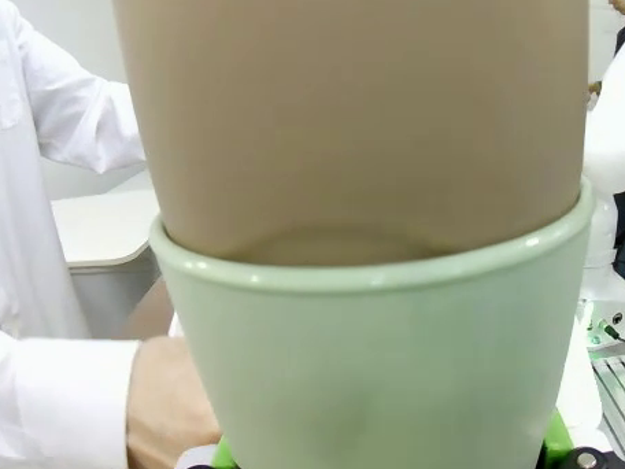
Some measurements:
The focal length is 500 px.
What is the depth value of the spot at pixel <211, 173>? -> 6.6 centimetres.
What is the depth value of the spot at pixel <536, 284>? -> 6.7 centimetres.
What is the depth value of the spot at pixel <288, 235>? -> 6.5 centimetres.
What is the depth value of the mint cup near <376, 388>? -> 6.8 centimetres.
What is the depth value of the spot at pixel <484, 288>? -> 6.3 centimetres.
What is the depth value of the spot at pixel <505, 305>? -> 6.6 centimetres.
